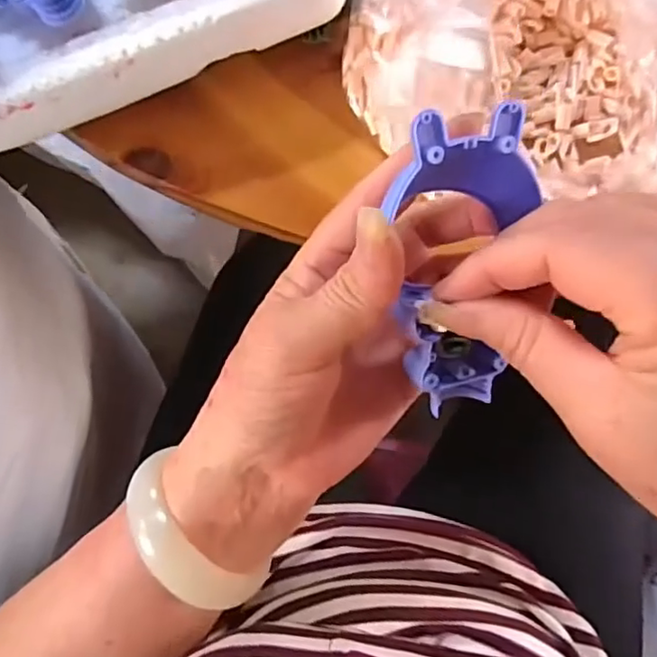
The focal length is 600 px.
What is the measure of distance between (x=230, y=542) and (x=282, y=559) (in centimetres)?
13.8

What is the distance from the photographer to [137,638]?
0.753 feet

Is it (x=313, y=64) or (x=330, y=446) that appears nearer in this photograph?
(x=330, y=446)

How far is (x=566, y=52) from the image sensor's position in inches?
14.13

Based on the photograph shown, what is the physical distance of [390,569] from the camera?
353 millimetres

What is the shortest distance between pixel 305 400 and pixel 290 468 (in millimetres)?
29

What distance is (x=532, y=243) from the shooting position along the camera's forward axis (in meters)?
0.17

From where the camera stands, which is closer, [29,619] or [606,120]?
[29,619]

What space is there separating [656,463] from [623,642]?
415mm

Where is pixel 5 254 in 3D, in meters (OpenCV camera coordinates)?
(-0.231, -0.053, 0.404)

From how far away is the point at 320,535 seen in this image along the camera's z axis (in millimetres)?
368

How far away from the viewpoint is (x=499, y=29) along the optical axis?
33.7cm

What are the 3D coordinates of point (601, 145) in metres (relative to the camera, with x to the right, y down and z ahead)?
(0.149, -0.102, 0.348)

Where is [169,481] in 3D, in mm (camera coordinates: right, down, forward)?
(-62, 58, 224)

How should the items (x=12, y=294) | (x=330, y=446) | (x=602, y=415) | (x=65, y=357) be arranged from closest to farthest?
(x=602, y=415) < (x=330, y=446) < (x=12, y=294) < (x=65, y=357)

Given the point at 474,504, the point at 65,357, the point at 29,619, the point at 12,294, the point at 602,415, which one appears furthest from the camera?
the point at 474,504

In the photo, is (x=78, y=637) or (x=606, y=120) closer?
(x=78, y=637)

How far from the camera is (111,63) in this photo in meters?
0.27

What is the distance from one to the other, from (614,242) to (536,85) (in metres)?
0.23

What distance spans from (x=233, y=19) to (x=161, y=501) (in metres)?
0.22

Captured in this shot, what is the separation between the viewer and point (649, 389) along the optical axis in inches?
6.26

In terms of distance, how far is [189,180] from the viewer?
13.05 inches

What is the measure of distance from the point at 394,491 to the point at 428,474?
35mm
